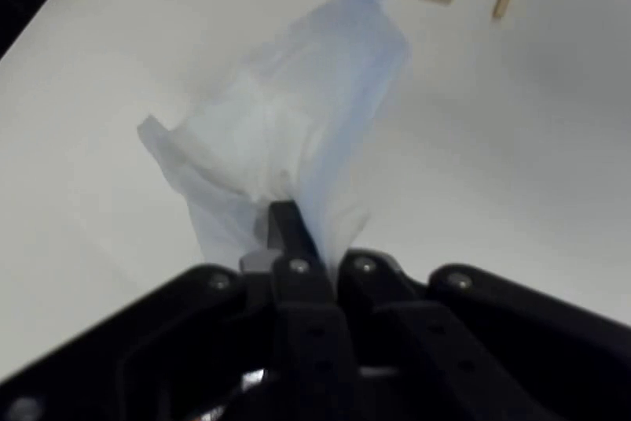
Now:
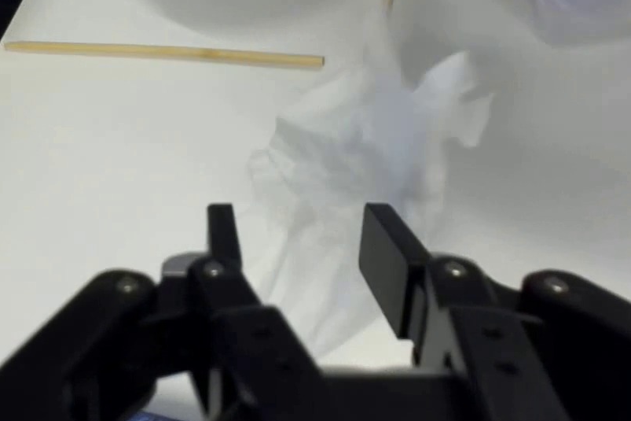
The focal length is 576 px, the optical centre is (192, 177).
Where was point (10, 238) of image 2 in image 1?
[105, 114]
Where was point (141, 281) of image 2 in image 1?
on the gripper
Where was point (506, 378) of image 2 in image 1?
on the gripper
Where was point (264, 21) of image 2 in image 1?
out of view
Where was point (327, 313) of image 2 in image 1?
[420, 222]
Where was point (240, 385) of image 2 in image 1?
on the gripper
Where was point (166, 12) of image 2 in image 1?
out of view
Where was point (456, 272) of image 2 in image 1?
on the gripper
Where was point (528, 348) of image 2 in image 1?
on the gripper
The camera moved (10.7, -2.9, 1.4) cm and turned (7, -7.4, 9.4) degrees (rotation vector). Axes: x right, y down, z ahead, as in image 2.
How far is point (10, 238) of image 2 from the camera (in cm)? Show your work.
Match in image 1: (105, 114)
Lens distortion: small
With the camera's turn undone = (105, 114) rotated by (-7, 7.4, -9.4) degrees = (177, 193)
Parallax in x = 177 - 10 = 167 px
Pixels from centre = 177 - 192 = -15 px
Depth = (focal length * move right - pixels from centre * move ahead) / parallax = (576 * 10.7 - (-15) * 1.4) / 167 = (6163.2 - (-21)) / 167 = 6184.2 / 167 = 37.0 cm
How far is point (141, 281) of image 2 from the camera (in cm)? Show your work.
Match in image 1: it moves with the camera, so can't triangulate
Estimated depth: about 12.0 cm
